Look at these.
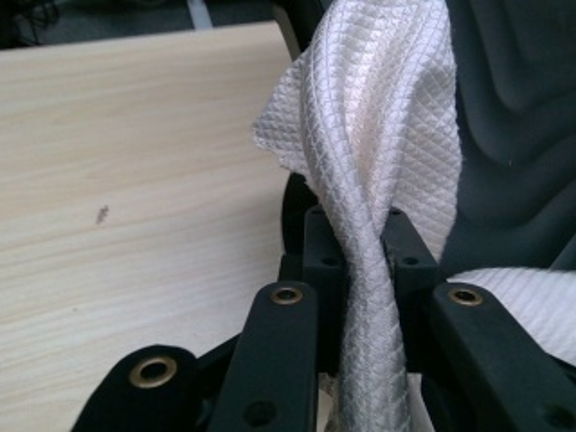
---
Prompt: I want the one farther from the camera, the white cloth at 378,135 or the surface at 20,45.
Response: The surface at 20,45

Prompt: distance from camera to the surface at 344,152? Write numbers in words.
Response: Ninety-three millimetres

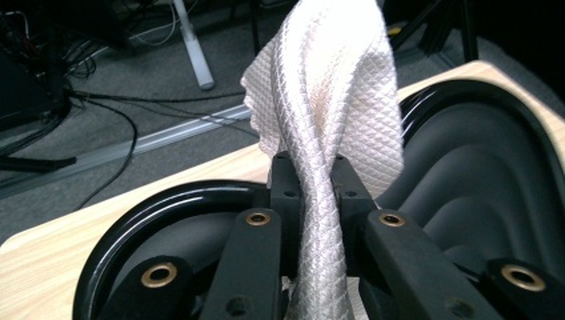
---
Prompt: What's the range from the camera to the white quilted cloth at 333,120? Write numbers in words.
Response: One hundred millimetres

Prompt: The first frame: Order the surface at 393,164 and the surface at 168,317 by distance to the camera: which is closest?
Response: The surface at 393,164

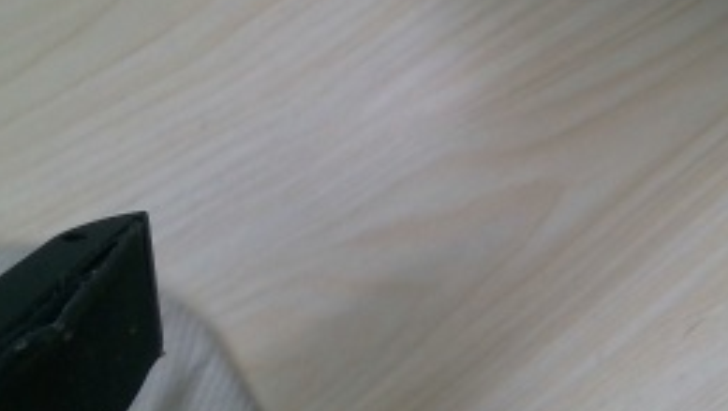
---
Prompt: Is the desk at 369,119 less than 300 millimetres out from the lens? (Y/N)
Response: Y

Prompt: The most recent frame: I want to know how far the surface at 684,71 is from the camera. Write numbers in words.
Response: Two hundred three millimetres

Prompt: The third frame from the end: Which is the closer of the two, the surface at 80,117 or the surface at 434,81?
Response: The surface at 434,81

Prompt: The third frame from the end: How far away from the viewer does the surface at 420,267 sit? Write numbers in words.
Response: Seventy-eight millimetres

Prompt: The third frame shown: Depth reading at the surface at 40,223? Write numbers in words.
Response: One hundred ninety-five millimetres

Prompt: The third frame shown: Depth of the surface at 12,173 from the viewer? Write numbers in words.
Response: One hundred ninety-nine millimetres

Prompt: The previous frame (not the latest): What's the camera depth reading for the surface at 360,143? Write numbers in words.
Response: One hundred thirty-one millimetres

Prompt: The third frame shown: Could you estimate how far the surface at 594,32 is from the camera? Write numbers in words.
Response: Two hundred eight millimetres

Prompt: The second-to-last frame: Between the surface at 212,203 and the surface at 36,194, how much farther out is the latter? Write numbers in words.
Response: Nine hundred sixty-six millimetres

